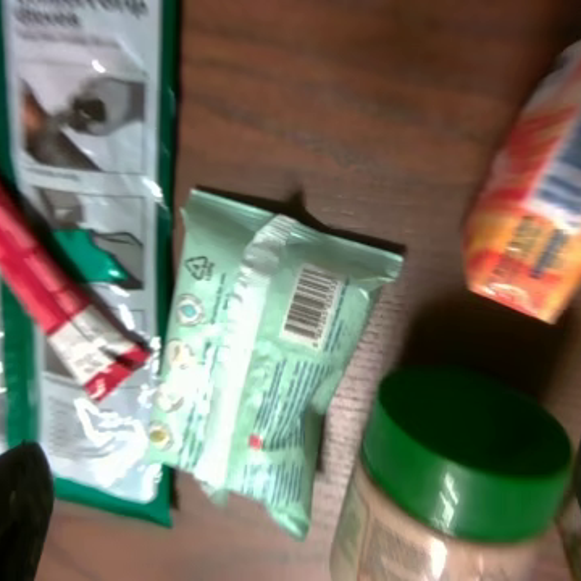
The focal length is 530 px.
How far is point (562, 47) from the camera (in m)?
0.167
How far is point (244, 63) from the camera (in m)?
0.191
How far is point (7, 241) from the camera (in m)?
0.210
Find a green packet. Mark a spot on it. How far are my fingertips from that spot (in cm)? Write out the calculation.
Where the fingertips would meet: pixel (298, 480), depth ≈ 9.5 cm
Green packet: pixel (278, 283), depth ≈ 19.0 cm
Forward = object depth − fingertip depth = 19.0 − 9.5 = 9.5 cm
Right of the fingertips ≈ -0.8 cm
Down from the fingertips ≈ -3.7 cm
Distance = √(forward² + right² + down²) = √(9.5² + (-0.8)² + (-3.7)²) = 10.2 cm
